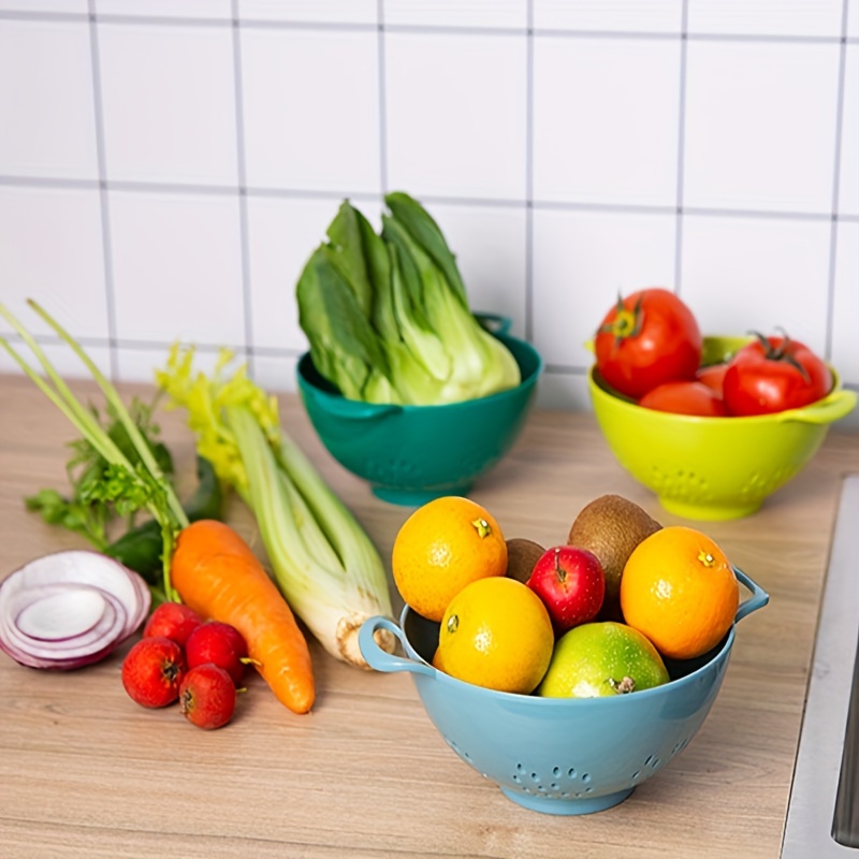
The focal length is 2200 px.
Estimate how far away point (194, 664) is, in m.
1.17
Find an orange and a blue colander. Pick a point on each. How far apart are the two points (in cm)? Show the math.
Orange: pixel (680, 592), depth ≈ 103.1 cm
Blue colander: pixel (558, 727), depth ≈ 101.3 cm
Offset across the image ≈ 8.4 cm
Depth offset = 103.1 - 101.3 = 1.8 cm
Distance = sqrt(offset across the image^2 + depth offset^2) = sqrt(8.4^2 + 1.8^2) = 8.6 cm
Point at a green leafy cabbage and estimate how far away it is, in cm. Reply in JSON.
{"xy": [397, 312], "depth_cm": 138.2}
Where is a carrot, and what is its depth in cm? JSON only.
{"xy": [244, 606], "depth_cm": 121.5}
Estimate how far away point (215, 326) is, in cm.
161.2
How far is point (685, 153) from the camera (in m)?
1.48
